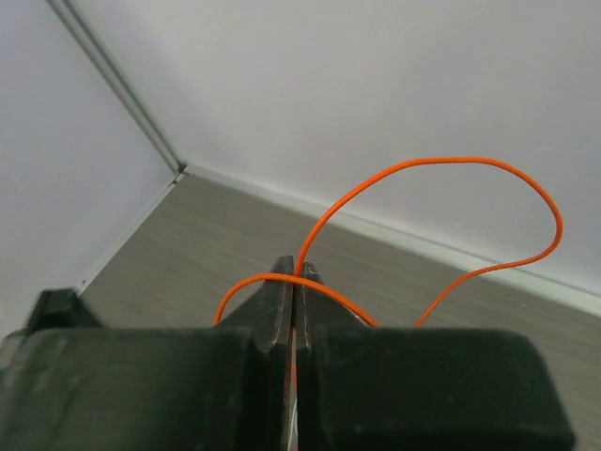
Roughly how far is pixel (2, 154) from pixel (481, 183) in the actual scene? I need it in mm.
684 mm
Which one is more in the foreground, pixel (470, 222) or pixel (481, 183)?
Pixel (481, 183)
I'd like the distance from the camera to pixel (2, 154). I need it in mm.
557 mm
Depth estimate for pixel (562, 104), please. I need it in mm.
312 mm
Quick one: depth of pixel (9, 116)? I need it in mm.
550 mm
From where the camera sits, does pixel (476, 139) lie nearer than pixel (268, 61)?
Yes
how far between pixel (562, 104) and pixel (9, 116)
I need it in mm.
709 mm
